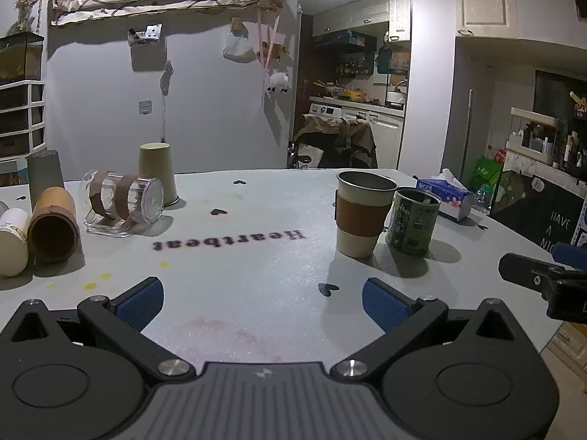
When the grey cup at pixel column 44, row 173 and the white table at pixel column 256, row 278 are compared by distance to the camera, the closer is the white table.
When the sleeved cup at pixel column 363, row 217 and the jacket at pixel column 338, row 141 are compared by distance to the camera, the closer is the sleeved cup.
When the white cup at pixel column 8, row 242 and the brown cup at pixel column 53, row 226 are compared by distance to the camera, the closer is the white cup.
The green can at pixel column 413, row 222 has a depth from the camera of 38.7 cm.
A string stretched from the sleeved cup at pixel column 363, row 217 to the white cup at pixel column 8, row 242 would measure 43.9 cm.
